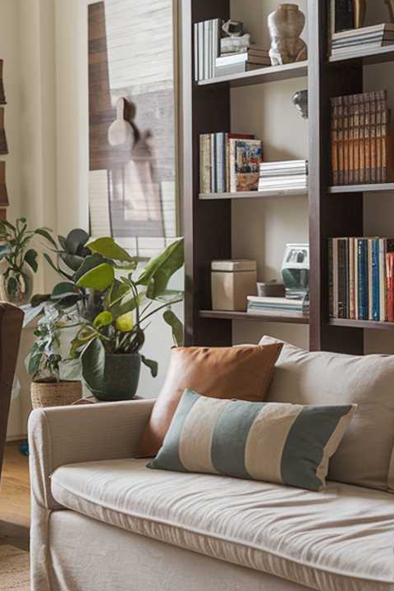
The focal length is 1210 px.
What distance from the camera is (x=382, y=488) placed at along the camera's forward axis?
3.23 meters

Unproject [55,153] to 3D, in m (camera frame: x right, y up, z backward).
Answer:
(-0.73, 0.73, -6.25)

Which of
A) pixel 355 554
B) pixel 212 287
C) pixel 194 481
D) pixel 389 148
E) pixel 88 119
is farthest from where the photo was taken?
pixel 88 119

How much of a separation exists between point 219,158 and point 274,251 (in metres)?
0.43

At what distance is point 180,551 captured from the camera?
3.14m

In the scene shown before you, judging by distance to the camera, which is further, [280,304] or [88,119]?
[88,119]

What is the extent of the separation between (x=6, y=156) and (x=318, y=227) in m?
2.57

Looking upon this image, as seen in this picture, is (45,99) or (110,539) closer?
(110,539)

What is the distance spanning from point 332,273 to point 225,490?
128 centimetres

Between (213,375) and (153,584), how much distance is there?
69 cm

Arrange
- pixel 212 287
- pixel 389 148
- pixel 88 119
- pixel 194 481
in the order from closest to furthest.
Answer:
pixel 194 481 < pixel 389 148 < pixel 212 287 < pixel 88 119

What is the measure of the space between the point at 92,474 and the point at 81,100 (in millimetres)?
2930

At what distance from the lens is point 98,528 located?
3.45m

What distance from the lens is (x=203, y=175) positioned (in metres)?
4.84

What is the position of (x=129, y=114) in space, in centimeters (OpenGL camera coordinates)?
(-31, 84, -560)

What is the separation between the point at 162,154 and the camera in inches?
213

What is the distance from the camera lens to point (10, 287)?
5942mm

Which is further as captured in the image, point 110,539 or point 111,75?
point 111,75

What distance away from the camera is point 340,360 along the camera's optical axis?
353 cm

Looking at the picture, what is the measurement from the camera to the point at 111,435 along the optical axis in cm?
376

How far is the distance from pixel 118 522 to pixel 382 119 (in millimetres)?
1688

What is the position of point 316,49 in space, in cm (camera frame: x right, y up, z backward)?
(42, 86, -424)

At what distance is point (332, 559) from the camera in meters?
2.64
